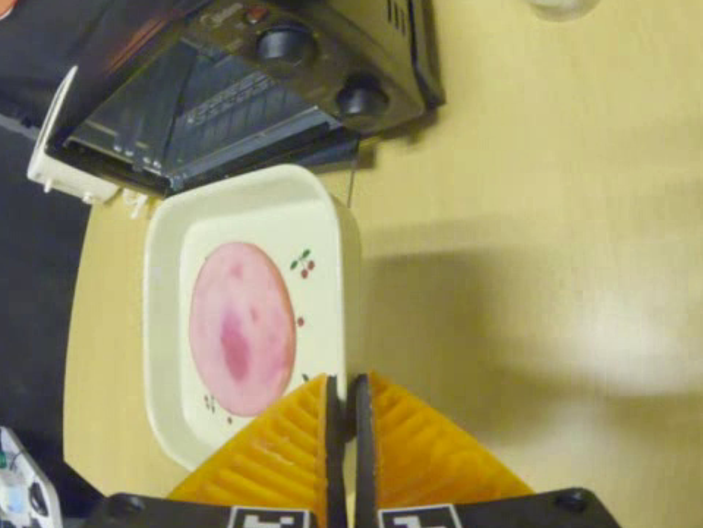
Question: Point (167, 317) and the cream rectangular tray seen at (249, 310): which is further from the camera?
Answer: point (167, 317)

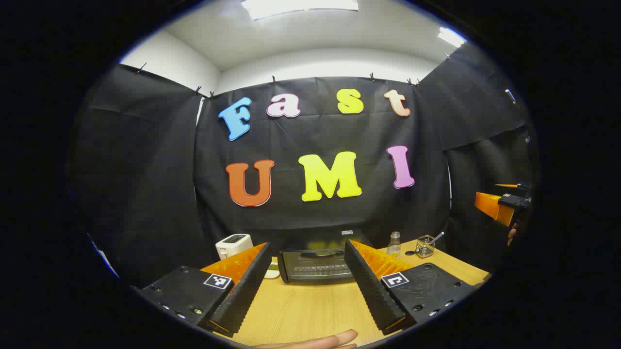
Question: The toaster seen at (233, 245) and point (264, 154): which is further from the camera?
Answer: point (264, 154)

